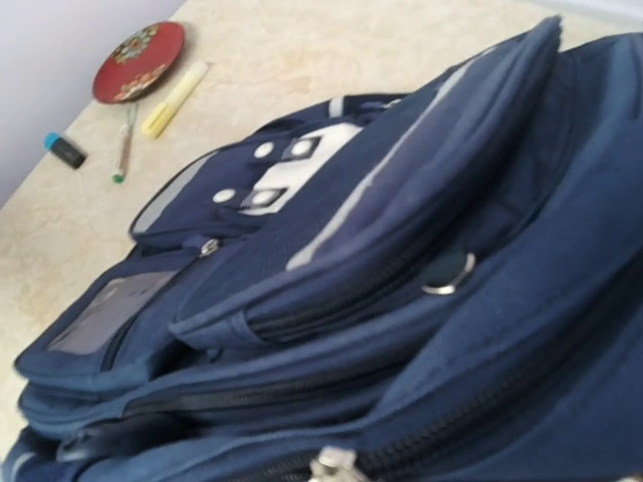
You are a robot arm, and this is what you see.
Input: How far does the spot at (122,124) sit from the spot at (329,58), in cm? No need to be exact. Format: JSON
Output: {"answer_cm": 29}
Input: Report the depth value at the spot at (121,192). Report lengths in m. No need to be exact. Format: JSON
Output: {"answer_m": 0.57}
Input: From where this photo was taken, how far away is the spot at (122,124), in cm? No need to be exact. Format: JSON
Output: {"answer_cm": 64}
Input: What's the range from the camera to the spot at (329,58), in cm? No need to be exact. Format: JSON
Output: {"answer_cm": 55}
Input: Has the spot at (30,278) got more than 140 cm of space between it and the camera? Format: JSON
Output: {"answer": false}
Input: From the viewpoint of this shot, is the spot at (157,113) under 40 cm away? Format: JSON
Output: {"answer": false}
